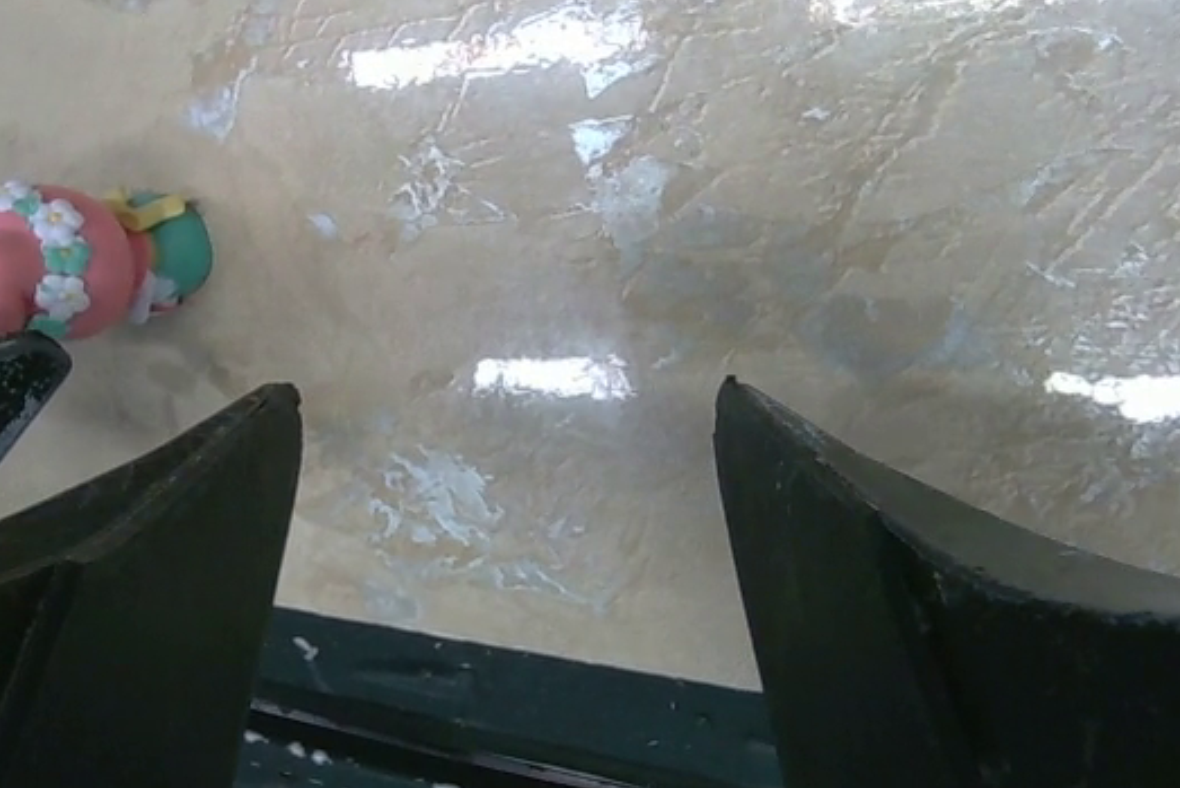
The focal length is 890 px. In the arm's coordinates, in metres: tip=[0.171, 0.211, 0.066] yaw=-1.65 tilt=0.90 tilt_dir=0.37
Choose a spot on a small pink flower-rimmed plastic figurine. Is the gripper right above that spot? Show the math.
Small pink flower-rimmed plastic figurine: at (50, 260)
Where the gripper would land: (623, 358)
Offset right in the picture ≈ -0.119 m
Offset up in the picture ≈ 0.021 m
Picture right, in the arm's axes = (cos(yaw), sin(yaw)) = (cos(-1.65), sin(-1.65)) = (-0.079, -0.997)
Picture up, in the arm's axes = (-sin(yaw), cos(yaw)) = (0.997, -0.079)
Move = offset right × picture right + offset up × picture up = -0.119 × (-0.079, -0.997) + 0.021 × (0.997, -0.079) = (0.030, 0.117) m
New position = tip + move = (0.171, 0.211) + (0.030, 0.117) = (0.201, 0.328) m
Length of the move = √(0.030² + 0.117²) = 0.121 m
Lined up (within 0.02 m)? 0.121 ≥ 0.02, so no
